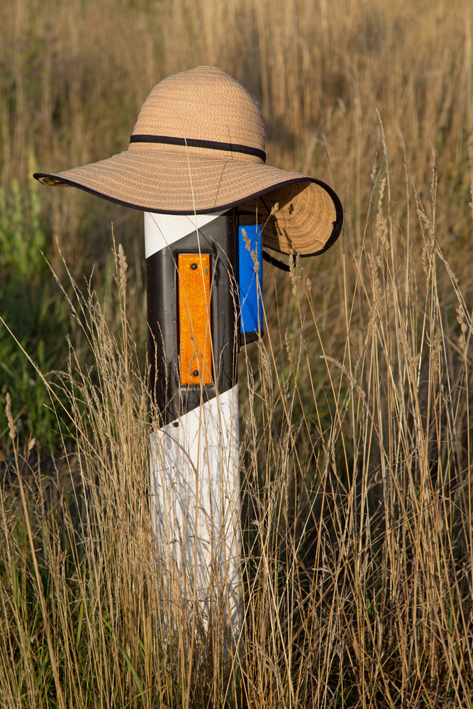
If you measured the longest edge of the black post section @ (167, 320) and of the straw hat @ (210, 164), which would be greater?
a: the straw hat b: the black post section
a: the straw hat
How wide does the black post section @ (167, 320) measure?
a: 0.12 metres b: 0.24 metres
a: 0.12 metres
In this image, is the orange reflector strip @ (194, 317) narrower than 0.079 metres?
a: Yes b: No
a: Yes
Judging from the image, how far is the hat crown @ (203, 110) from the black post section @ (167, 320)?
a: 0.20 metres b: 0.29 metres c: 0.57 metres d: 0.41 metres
b: 0.29 metres
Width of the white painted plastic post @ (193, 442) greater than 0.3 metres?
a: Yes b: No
b: No
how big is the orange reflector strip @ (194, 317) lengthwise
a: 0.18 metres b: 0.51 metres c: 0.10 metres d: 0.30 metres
a: 0.18 metres
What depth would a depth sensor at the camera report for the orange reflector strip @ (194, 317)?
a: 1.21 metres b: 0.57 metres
a: 1.21 metres
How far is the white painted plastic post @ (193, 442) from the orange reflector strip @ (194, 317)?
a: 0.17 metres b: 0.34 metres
a: 0.17 metres
